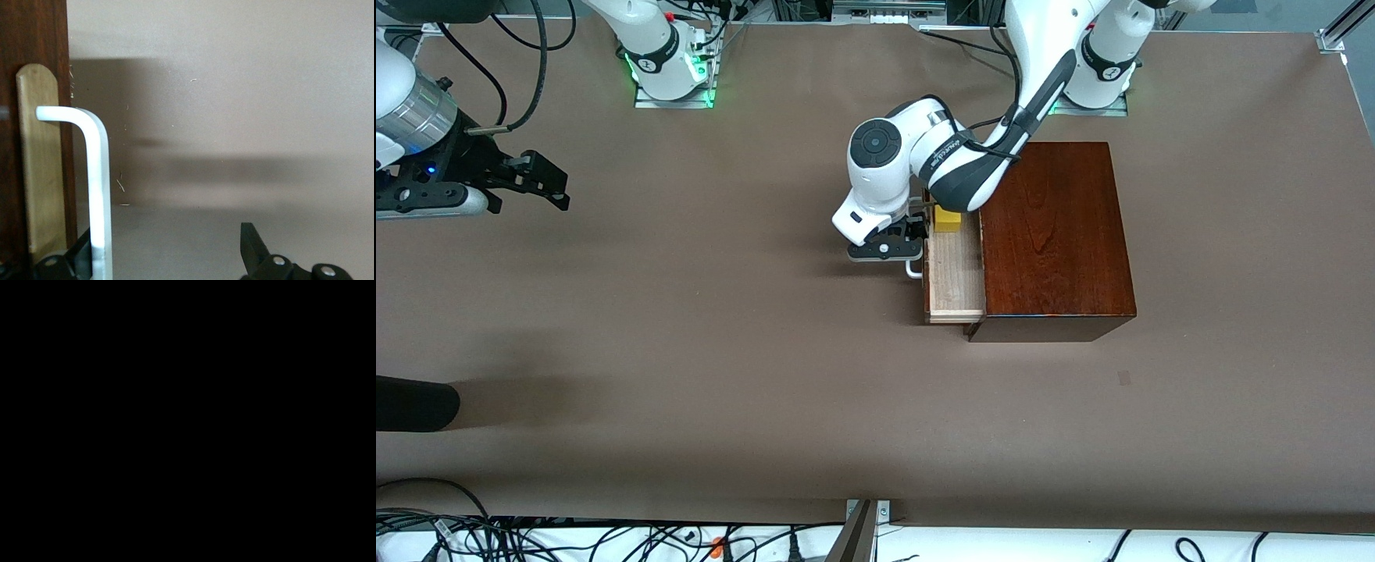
[request] fingertips—the white handle near (96, 192) distance?
a: 6.9 cm
b: 14.8 cm
[reply] a
